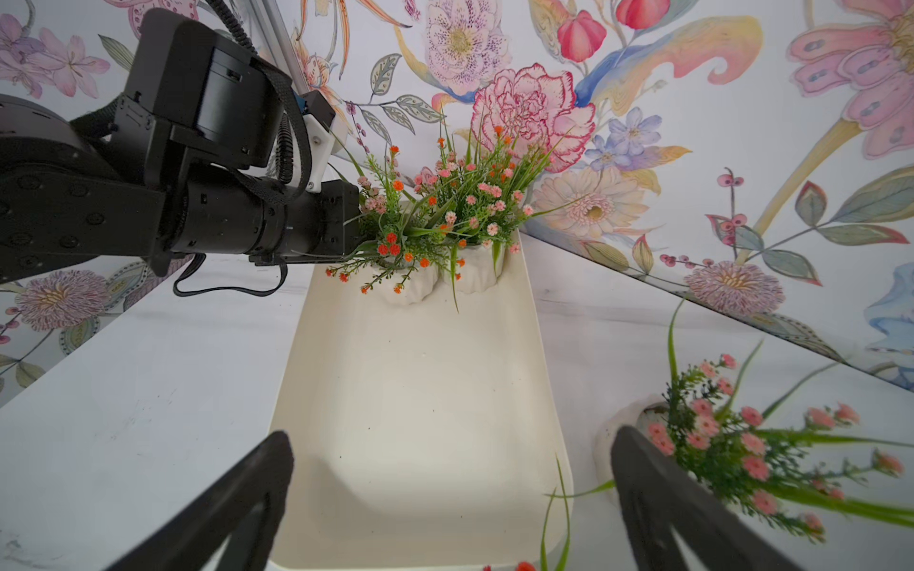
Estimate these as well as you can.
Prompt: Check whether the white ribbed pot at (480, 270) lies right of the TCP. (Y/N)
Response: Y

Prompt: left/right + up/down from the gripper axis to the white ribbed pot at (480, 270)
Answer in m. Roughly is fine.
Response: right by 0.04 m and down by 0.09 m

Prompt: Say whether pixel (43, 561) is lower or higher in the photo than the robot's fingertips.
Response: lower

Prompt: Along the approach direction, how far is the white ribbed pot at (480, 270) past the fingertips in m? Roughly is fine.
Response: 0.29 m

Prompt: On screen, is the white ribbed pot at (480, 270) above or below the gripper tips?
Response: above

